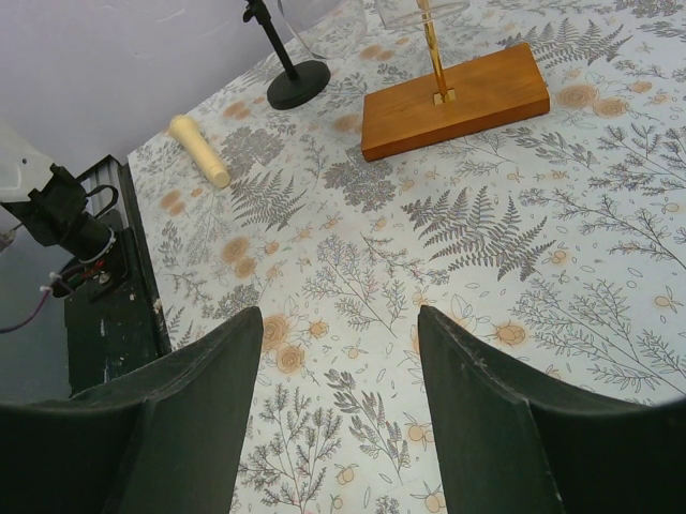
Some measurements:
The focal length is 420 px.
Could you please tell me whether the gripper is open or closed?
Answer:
It is open.
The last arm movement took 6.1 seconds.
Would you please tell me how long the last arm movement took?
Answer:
6.1 seconds.
Any idea how far the pale wooden cylinder at (198, 150) is from the black round-footed microphone stand at (298, 80) in inches? Answer in JSON.
Answer:
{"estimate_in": 7.9}
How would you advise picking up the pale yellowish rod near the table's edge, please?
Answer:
Grip it gently across its middle.
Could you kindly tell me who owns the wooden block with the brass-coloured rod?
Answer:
Sorry, the photo can't tell me that.
